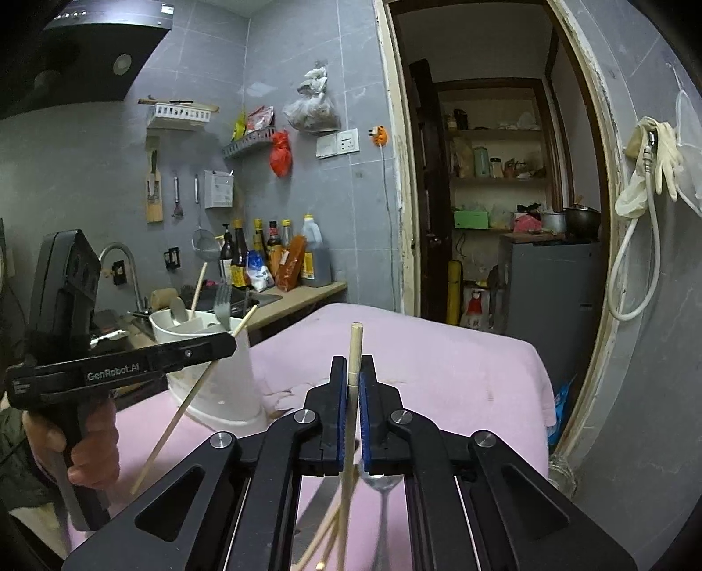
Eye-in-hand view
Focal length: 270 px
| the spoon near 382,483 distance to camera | 0.191m |
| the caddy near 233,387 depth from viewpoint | 0.250m |
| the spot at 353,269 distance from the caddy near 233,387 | 0.735m |
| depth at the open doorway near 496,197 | 1.699m |
